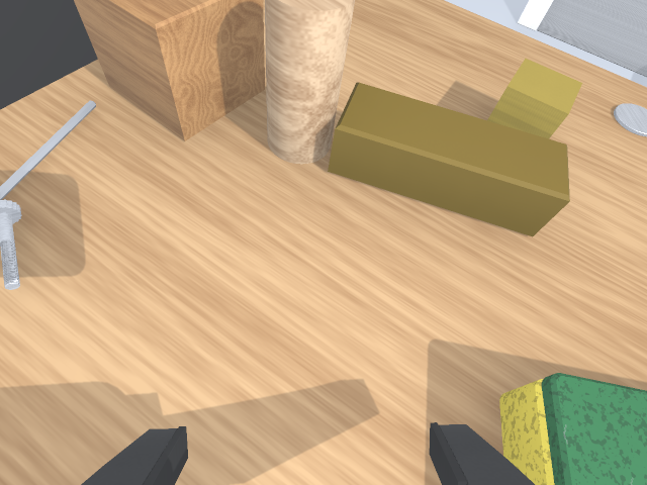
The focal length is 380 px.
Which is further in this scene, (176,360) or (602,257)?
(602,257)

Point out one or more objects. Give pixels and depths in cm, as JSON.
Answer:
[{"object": "coin", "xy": [632, 118], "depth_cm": 21.3}, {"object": "cylinder", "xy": [304, 74], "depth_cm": 13.3}, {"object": "block", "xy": [451, 160], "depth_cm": 14.4}, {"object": "bolt", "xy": [8, 243], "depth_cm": 12.9}]

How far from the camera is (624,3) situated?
1.694m

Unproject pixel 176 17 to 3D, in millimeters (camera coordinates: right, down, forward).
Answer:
(-50, -77, 131)

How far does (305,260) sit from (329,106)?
0.060m

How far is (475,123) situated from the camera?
6.16 inches

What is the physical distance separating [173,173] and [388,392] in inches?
4.70

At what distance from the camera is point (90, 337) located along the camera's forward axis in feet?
0.400

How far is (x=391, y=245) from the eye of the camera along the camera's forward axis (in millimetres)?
153

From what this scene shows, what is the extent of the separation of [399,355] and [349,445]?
33 mm

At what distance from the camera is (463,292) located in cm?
14.5

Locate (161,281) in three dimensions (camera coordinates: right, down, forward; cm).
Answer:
(-5.7, 1.4, 13.4)

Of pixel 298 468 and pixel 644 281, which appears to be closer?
pixel 298 468

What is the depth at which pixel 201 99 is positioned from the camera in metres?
0.162

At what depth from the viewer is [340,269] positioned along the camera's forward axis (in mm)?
145

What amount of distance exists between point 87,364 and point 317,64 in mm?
121

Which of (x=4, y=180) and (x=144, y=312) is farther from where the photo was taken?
(x=4, y=180)

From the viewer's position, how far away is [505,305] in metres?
0.144
